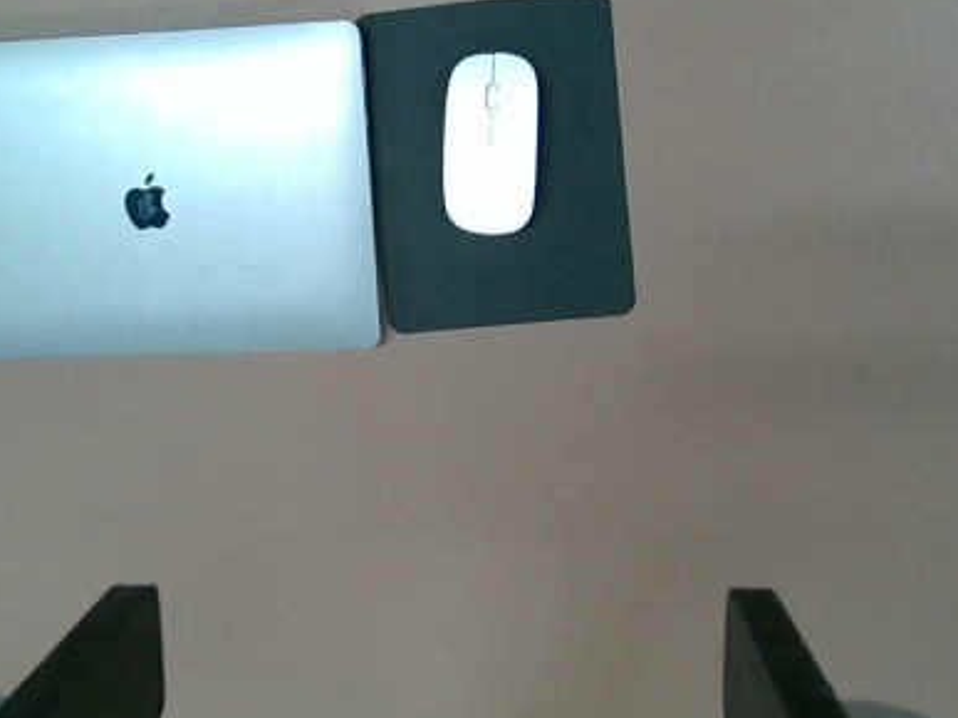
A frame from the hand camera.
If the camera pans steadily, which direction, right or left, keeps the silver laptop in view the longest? Left
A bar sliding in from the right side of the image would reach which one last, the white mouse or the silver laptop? The silver laptop
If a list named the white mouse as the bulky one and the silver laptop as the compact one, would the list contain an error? Yes
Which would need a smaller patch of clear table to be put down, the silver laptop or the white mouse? The white mouse
